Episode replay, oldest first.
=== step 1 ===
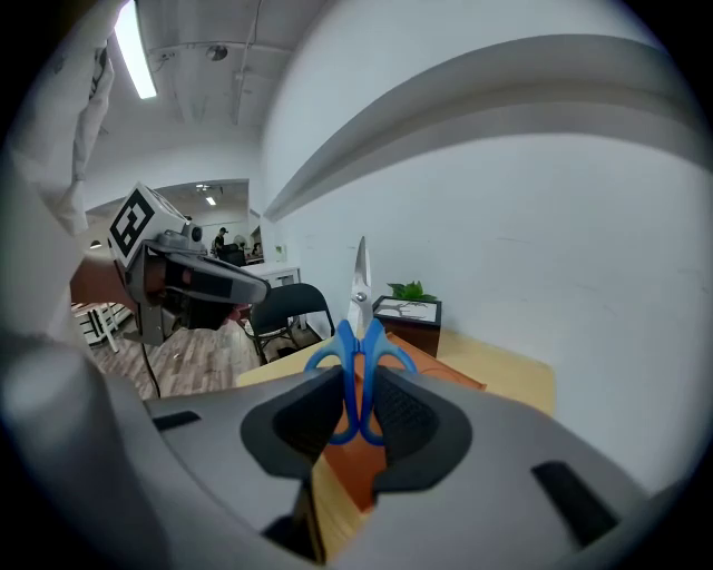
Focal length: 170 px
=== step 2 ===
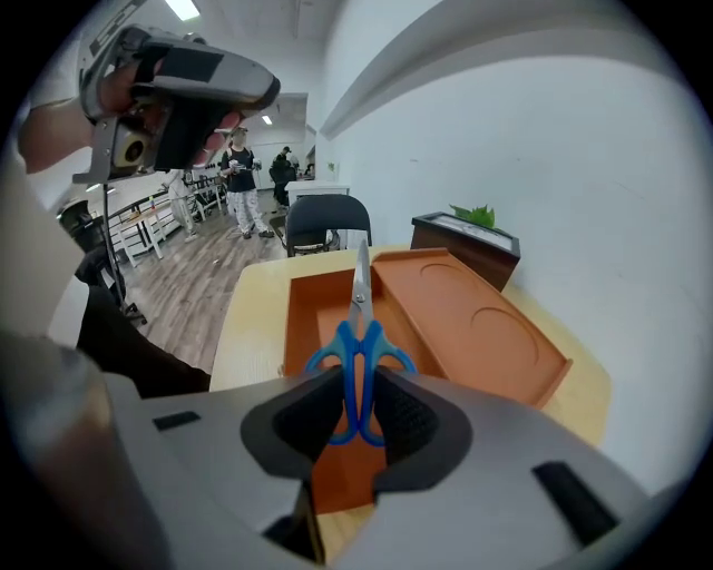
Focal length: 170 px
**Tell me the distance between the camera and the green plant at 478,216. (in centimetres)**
37.9 centimetres

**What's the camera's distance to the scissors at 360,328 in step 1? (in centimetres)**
12.6 centimetres

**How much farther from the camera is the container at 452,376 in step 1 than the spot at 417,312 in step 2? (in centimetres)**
9.7 centimetres

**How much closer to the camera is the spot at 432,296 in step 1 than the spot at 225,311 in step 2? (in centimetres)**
57.4 centimetres

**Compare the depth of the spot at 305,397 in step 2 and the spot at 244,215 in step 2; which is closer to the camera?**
The spot at 305,397 in step 2

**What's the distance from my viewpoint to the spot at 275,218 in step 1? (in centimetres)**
235.4 centimetres

